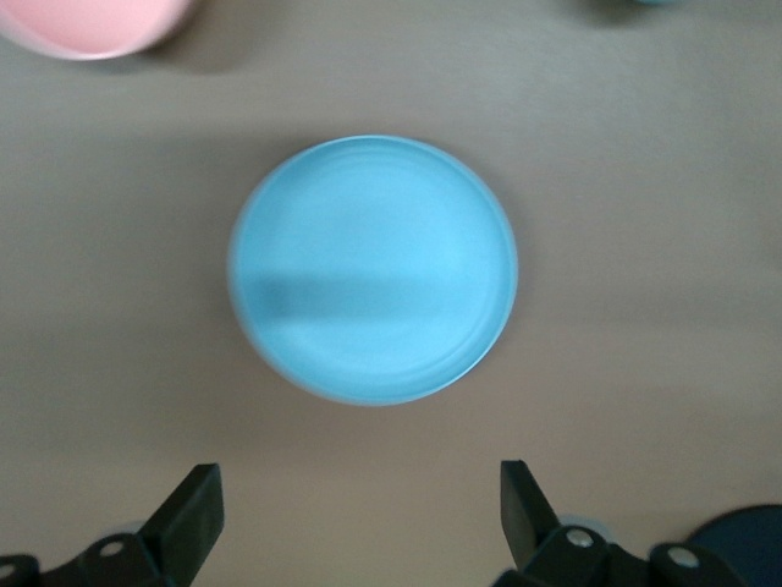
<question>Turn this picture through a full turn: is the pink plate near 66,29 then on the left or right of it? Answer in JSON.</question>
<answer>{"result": "left"}</answer>
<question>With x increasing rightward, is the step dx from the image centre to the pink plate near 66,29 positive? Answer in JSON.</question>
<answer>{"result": "no"}</answer>
